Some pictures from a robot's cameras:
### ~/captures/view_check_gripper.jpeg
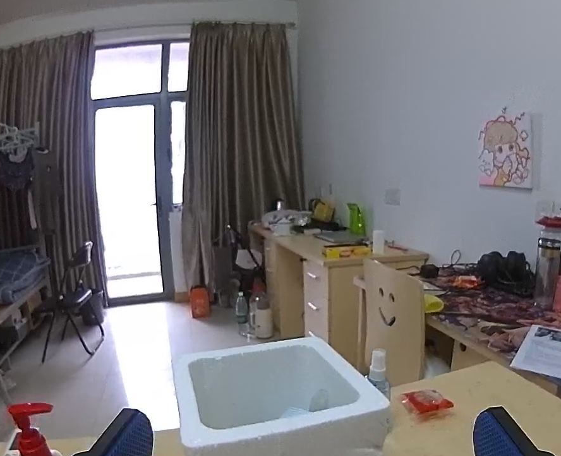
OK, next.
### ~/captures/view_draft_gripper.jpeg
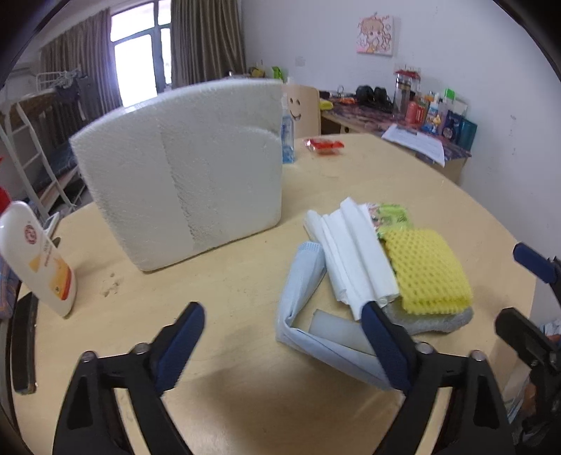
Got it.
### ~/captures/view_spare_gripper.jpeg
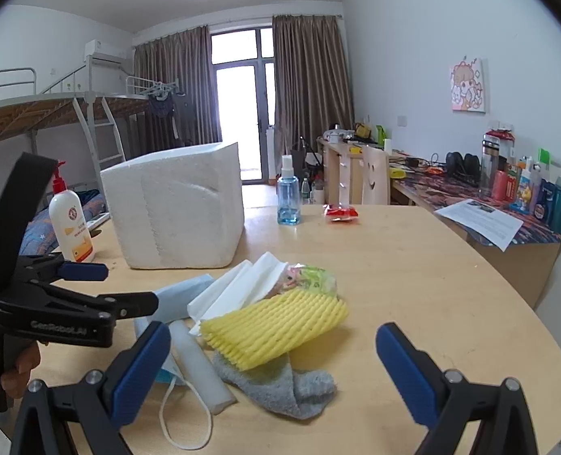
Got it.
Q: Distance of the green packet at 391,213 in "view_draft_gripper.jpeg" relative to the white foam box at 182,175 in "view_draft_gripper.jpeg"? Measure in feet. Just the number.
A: 0.7
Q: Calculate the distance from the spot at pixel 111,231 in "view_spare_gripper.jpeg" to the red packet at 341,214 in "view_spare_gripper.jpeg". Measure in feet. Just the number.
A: 1.7
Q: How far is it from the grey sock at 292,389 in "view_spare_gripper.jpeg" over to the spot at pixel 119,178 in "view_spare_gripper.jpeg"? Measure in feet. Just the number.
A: 1.0
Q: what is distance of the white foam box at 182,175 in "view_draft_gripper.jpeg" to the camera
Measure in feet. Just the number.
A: 0.5
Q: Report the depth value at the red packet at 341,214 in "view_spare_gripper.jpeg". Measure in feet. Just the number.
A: 1.5
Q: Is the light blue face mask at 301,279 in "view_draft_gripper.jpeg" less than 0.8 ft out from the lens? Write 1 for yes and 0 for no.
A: 1
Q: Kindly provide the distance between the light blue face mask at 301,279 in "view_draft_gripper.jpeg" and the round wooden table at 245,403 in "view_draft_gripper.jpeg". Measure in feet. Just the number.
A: 0.3
